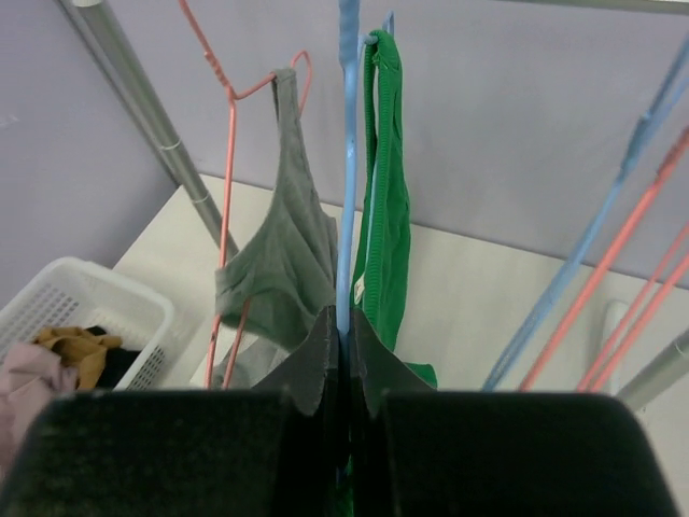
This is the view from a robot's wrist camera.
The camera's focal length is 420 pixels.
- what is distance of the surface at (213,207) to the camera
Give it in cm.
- 51.1 centimetres
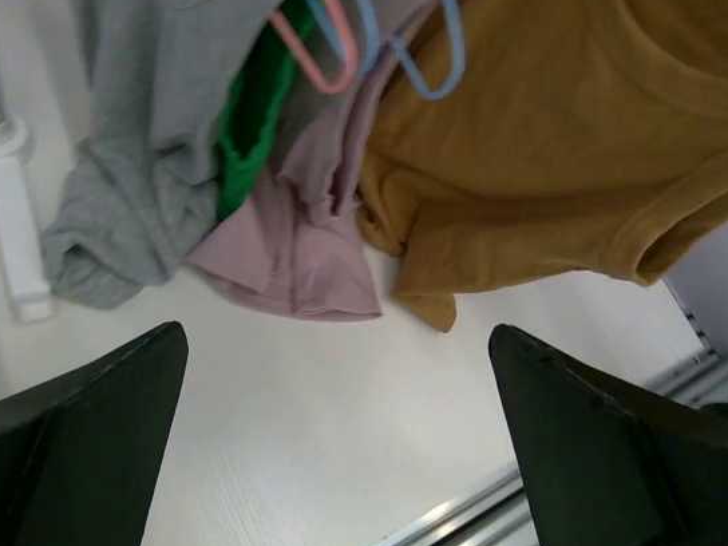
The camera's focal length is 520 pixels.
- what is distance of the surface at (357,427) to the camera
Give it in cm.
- 51.5 centimetres
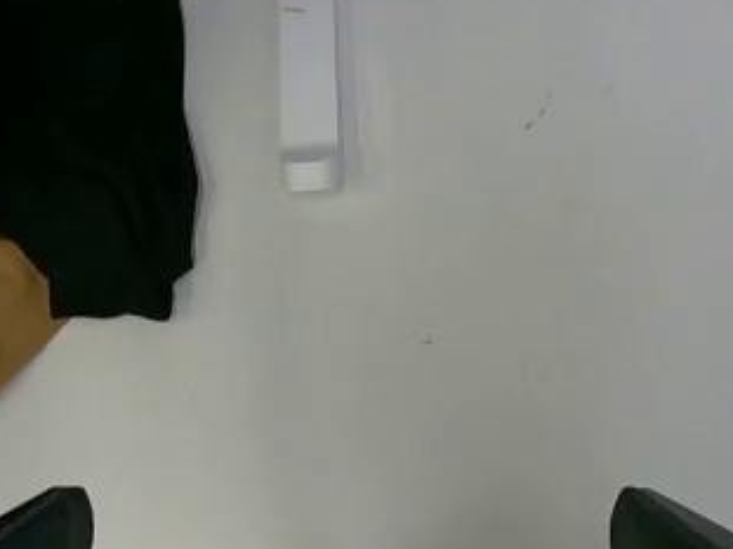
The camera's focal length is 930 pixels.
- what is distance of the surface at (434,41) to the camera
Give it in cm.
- 49.8 centimetres
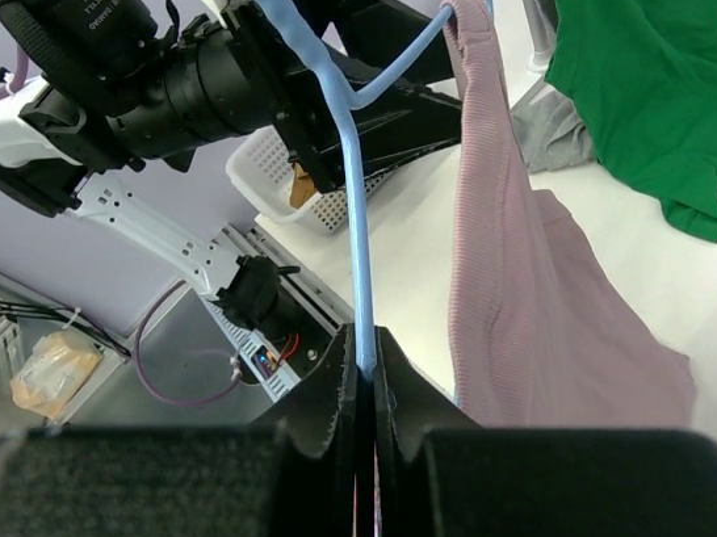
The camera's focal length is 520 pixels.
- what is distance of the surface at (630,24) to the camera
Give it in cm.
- 51.7 centimetres
